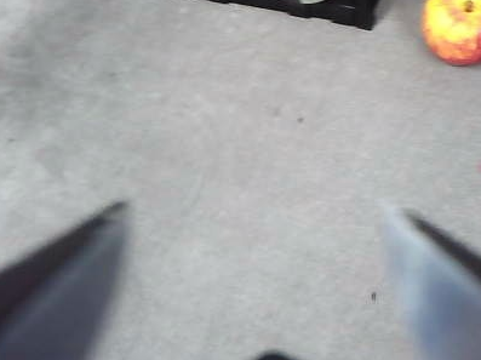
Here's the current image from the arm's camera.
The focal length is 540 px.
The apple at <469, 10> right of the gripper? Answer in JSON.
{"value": true}
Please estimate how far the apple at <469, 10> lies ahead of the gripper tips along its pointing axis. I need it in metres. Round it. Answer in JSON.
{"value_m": 0.32}
